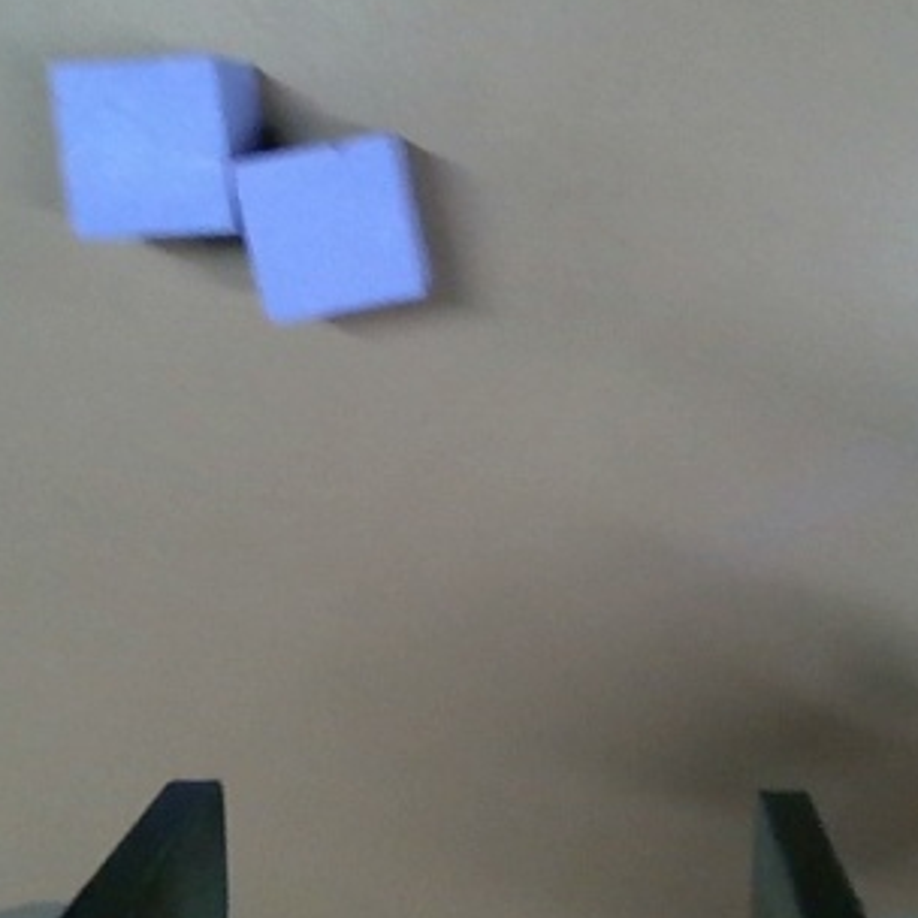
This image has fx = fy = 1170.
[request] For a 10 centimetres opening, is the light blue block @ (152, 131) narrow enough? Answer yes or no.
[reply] yes
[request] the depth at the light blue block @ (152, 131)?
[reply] The depth is 41.7 centimetres.
